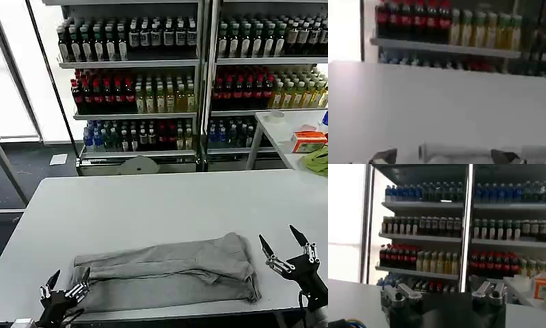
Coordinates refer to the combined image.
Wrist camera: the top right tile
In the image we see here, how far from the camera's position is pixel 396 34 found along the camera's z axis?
55.25 inches

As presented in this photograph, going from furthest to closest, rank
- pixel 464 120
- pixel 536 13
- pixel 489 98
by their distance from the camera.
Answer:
1. pixel 536 13
2. pixel 489 98
3. pixel 464 120

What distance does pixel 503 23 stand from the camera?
1.40 metres

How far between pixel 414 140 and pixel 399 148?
2.8cm

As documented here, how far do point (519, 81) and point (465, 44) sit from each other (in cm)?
80.1

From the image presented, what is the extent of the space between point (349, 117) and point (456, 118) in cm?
17.8

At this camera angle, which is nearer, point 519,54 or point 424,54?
point 519,54

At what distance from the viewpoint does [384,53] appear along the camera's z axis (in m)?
1.64

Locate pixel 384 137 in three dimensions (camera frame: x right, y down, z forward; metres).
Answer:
(-0.074, 0.078, 0.329)

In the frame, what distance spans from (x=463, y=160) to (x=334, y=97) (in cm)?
27.9

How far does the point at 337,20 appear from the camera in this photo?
6.395ft

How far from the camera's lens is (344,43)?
2.01 meters

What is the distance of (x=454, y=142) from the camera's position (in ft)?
1.09

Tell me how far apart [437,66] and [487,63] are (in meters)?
0.33

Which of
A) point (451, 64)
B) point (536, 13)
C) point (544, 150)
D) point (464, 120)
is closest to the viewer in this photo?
point (544, 150)

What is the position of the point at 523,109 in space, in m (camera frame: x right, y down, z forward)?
(0.171, 0.054, 0.469)

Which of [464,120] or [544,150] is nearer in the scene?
[544,150]

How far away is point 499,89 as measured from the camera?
56.6cm

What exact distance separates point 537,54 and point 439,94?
102.0 cm

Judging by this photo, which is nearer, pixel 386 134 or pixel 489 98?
pixel 386 134

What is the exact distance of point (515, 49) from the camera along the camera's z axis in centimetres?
142.4

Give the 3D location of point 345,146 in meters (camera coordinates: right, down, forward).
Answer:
(-0.119, 0.084, 0.298)

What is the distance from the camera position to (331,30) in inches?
77.66
